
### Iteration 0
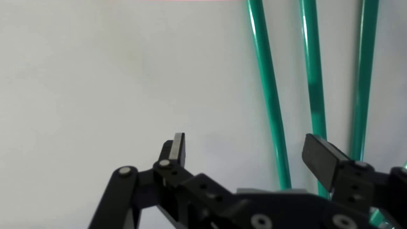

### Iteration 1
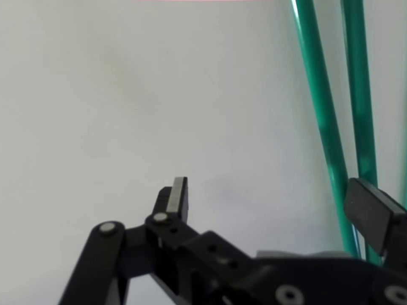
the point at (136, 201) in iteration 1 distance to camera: 181 millimeters
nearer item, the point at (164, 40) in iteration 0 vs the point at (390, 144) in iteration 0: the point at (164, 40) in iteration 0
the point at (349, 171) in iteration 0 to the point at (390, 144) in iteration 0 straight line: 117 millimeters
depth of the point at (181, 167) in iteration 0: 112 millimeters
